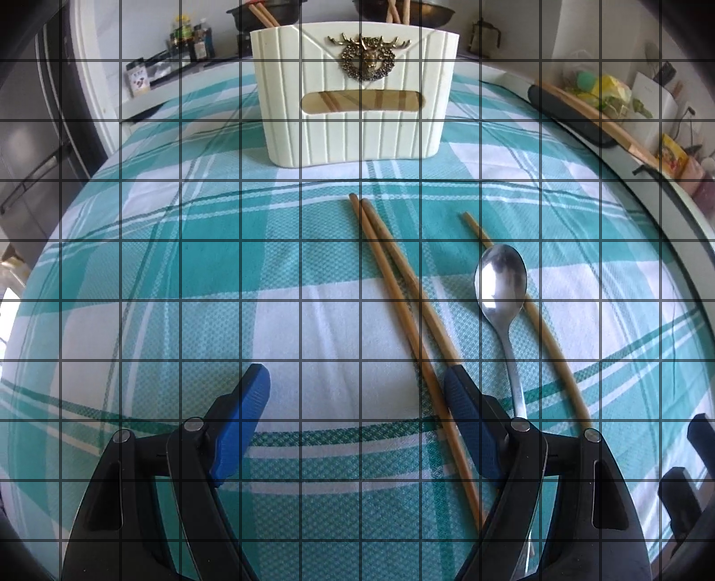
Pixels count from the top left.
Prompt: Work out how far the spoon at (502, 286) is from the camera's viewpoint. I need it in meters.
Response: Approx. 0.134 meters.

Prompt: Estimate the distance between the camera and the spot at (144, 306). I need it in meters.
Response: Approx. 0.138 meters.

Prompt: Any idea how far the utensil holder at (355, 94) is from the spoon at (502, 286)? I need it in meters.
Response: Approx. 0.169 meters.

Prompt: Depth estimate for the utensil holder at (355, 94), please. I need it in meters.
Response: Approx. 0.167 meters.

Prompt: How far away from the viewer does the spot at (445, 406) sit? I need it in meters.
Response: Approx. 0.110 meters.

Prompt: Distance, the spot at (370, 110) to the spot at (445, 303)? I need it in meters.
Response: Approx. 0.157 meters.

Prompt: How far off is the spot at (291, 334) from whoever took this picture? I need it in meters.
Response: Approx. 0.132 meters.

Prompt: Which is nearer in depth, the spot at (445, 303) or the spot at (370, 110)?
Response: The spot at (445, 303).

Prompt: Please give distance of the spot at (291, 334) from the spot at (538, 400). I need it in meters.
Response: Approx. 0.132 meters.

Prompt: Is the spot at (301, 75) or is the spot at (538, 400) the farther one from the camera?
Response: The spot at (301, 75).

